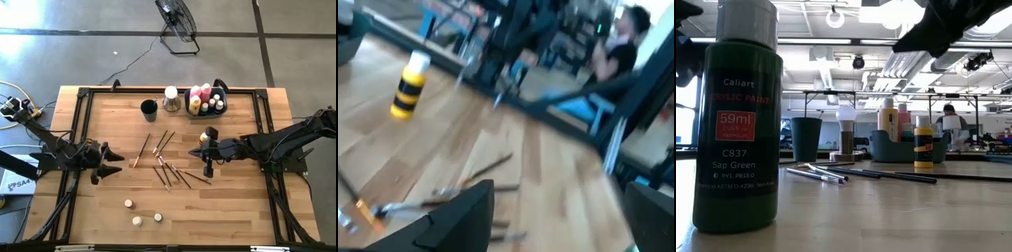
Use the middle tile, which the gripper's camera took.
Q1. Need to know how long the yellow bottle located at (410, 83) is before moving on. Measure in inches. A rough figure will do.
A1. Approximately 4 in.

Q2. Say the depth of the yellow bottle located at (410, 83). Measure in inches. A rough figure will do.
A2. It's roughly 16 in from the lens.

